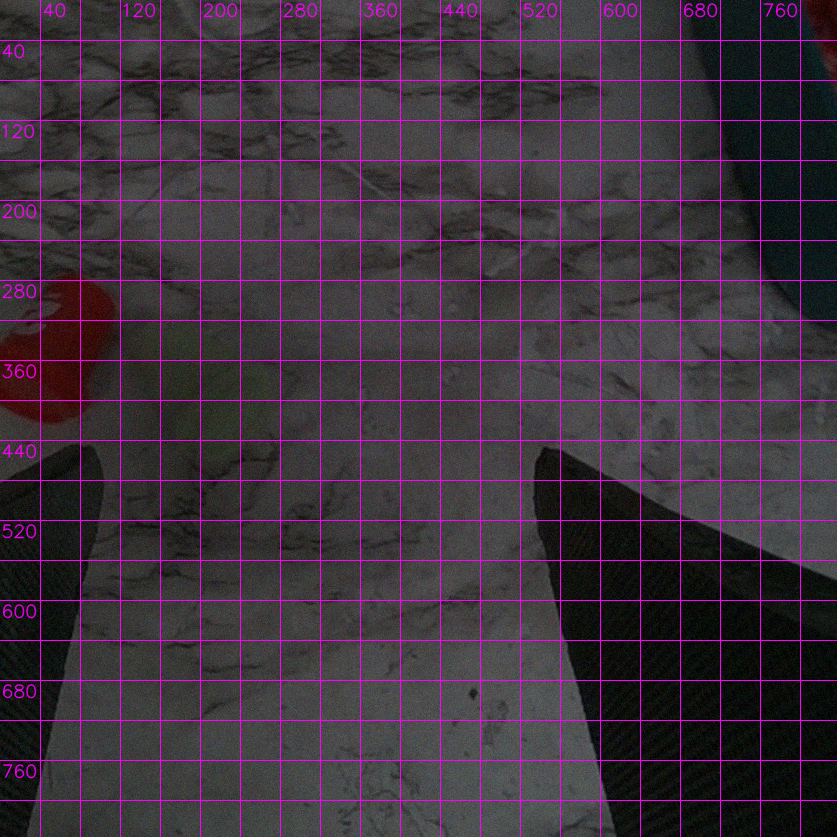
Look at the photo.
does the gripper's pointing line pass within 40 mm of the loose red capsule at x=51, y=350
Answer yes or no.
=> no
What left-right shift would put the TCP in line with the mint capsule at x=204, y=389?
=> left: 30 mm
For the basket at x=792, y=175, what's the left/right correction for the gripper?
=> right: 178 mm
